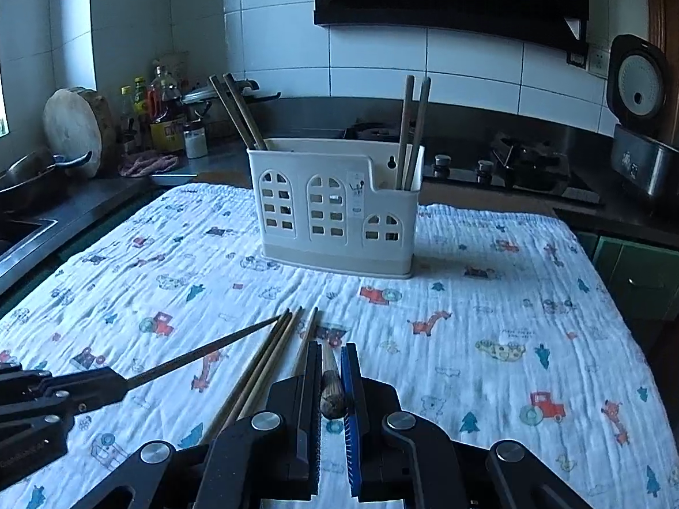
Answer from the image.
### Determine whether the white utensil caddy is narrower than 0.087 metres.
(a) Yes
(b) No
(b)

### Out of the pot near (34, 180) and the chopstick near (408, 81), which is closer in?
(a) the chopstick
(b) the pot
(a)

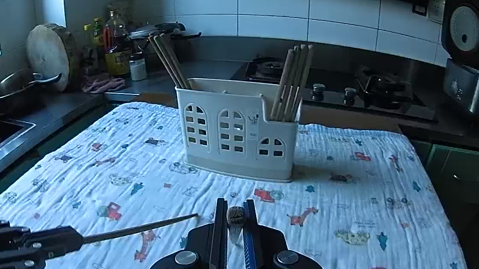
### Determine whether the white slotted utensil caddy is narrower than 0.4 metres.
(a) Yes
(b) No
(a)

### Out of the white slotted utensil caddy and the pot near (16, 94), which is closer in?
(a) the pot
(b) the white slotted utensil caddy
(b)

